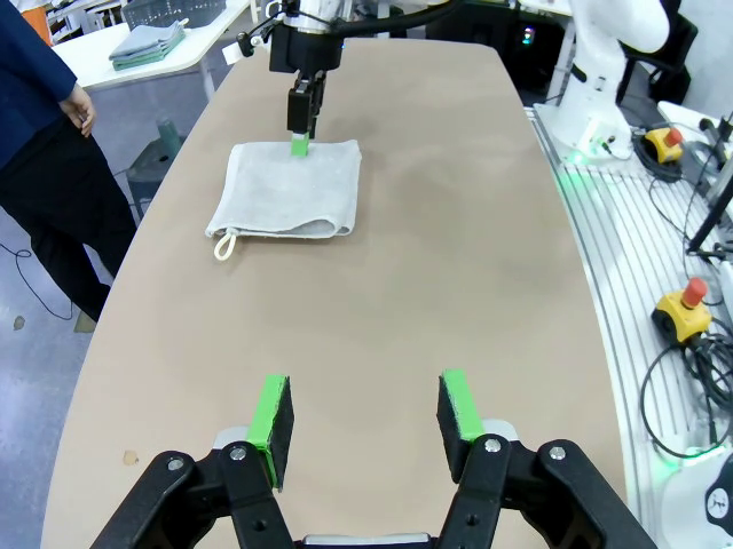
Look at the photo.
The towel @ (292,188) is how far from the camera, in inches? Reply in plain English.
Seen from the camera, the towel @ (292,188) lies at a depth of 22.1 in.
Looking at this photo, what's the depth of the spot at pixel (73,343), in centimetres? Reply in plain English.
The range from the camera to the spot at pixel (73,343) is 138.8 cm.
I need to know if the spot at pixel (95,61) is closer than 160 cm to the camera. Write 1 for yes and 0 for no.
1
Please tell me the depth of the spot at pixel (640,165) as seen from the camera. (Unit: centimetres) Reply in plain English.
Seen from the camera, the spot at pixel (640,165) lies at a depth of 81.5 cm.
